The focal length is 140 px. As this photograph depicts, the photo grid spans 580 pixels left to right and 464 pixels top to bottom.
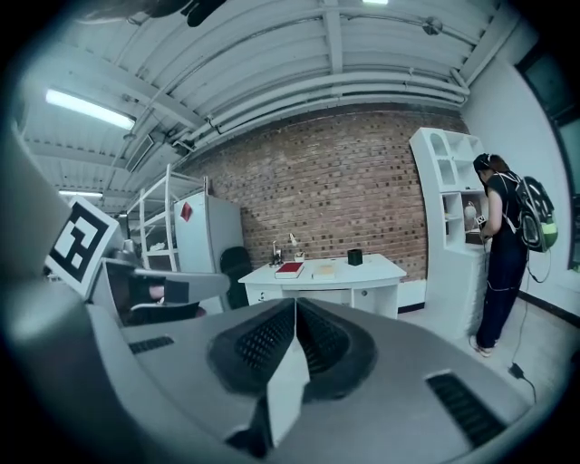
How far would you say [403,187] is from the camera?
117.3cm

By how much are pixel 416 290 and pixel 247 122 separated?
9.135 ft

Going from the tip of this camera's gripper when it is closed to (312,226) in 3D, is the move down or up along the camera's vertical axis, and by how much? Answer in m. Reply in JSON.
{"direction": "up", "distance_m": 0.109}

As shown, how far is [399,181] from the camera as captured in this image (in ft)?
3.879

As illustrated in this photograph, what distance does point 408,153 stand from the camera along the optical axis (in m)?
1.127

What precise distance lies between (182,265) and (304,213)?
140.5 cm

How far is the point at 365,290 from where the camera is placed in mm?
1180

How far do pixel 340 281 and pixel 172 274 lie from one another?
2.835ft

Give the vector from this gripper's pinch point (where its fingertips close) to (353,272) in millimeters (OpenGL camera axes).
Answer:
(420, -236, -794)

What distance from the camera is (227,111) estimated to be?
3.845ft

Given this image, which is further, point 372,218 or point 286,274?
point 372,218

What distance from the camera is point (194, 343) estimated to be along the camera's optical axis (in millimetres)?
40

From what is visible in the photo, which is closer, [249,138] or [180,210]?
[180,210]

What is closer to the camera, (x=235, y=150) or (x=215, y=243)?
(x=215, y=243)

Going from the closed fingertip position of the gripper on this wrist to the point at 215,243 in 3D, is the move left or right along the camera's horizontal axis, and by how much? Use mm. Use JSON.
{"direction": "left", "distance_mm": 713}

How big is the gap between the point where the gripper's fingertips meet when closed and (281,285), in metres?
0.877

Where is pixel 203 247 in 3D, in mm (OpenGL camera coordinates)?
(-804, -145, -1065)

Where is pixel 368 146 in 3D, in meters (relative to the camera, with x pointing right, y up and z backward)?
(0.791, 0.922, -1.240)

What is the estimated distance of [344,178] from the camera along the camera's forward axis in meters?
1.327

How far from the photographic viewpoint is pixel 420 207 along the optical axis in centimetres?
113.2

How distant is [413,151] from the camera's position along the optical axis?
1053 mm

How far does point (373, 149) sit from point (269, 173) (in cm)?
120.1

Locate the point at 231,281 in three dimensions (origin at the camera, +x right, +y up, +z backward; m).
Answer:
(-0.609, -0.479, -1.198)

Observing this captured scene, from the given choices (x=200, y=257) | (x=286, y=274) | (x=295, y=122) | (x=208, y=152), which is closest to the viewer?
(x=286, y=274)

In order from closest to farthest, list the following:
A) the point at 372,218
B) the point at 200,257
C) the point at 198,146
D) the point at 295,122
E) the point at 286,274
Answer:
the point at 286,274, the point at 200,257, the point at 372,218, the point at 295,122, the point at 198,146

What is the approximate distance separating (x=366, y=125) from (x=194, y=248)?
2.219 meters

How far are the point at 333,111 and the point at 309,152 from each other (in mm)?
641
